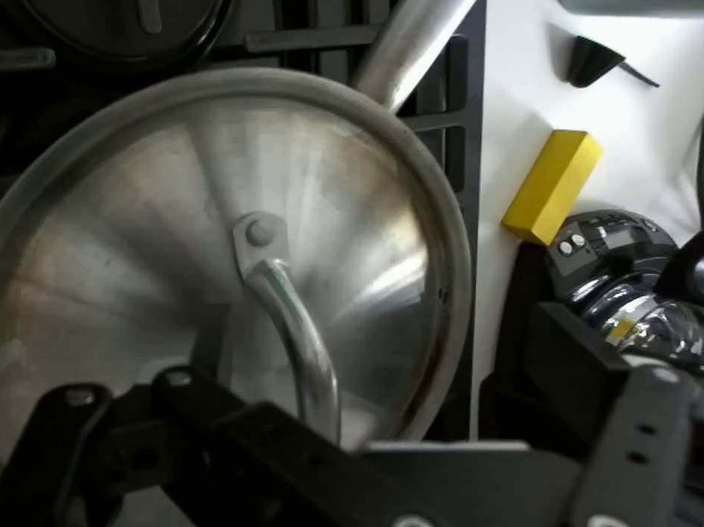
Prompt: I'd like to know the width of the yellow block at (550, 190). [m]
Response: 0.038 m or so.

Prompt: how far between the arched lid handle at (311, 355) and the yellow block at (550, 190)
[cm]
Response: ~31.0 cm

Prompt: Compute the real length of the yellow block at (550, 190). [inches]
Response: Somewhere around 3.3 in.

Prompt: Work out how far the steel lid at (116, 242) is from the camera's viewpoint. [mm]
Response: About 168 mm from the camera.

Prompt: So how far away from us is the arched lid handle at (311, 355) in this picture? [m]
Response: Roughly 0.159 m.

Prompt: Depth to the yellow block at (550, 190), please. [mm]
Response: 394 mm or so.

